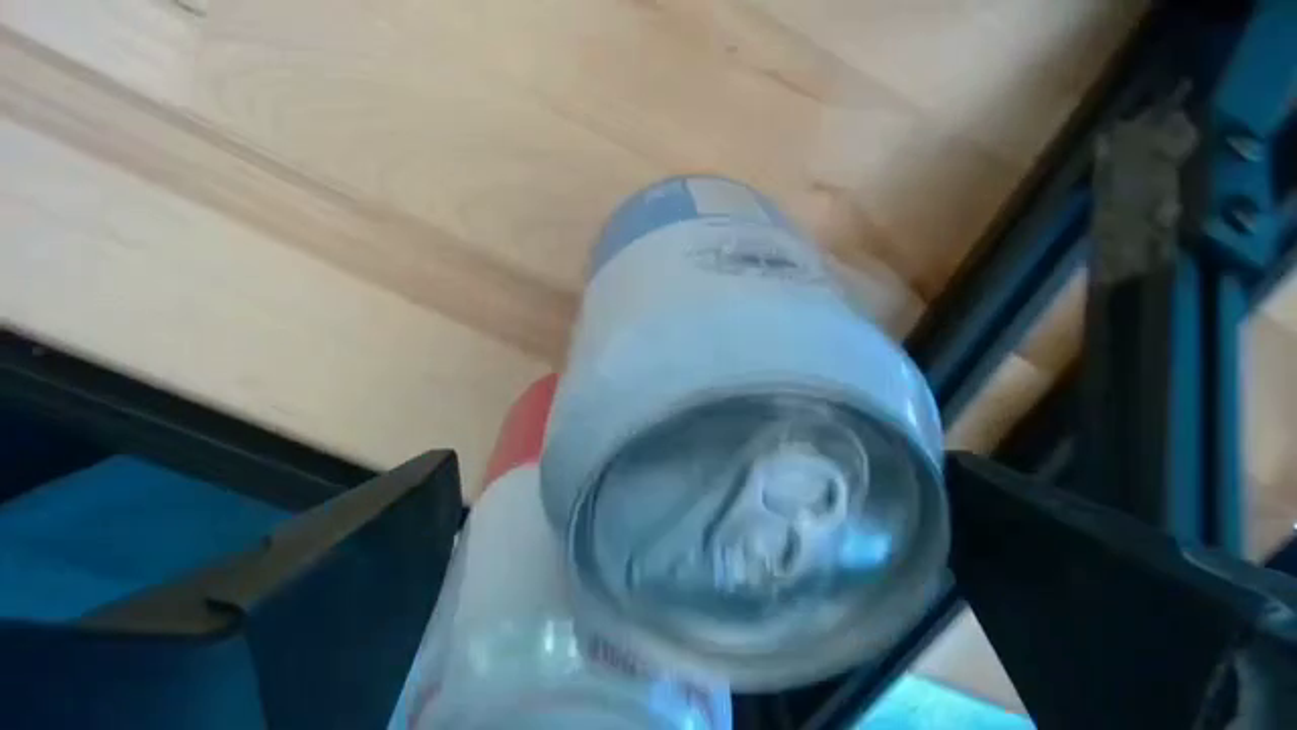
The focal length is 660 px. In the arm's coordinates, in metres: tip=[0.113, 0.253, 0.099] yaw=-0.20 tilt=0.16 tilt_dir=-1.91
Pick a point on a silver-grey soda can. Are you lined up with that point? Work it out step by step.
Silver-grey soda can: at (744, 564)
Spot straight below the gripper: (710, 477)
Error right in the image ≈ 0.006 m
Error up in the image ≈ -0.007 m
Image right, in the arm's axes = (cos(yaw), sin(yaw)) = (cos(-0.20), sin(-0.20)) = (0.980, -0.199)
Image up, in the arm's axes = (-sin(yaw), cos(yaw)) = (0.199, 0.980)
Move = error right × image right + error up × image up = 0.006 × (0.980, -0.199) + (-0.007) × (0.199, 0.980) = (0.004, -0.008) m
Goal = tip + move = (0.113, 0.253) + (0.004, -0.008) = (0.117, 0.245) m
Distance to move = √(0.004² + (-0.008)²) = 0.009 m
Lined up (within 0.02 m)? 0.009 < 0.02, so yes
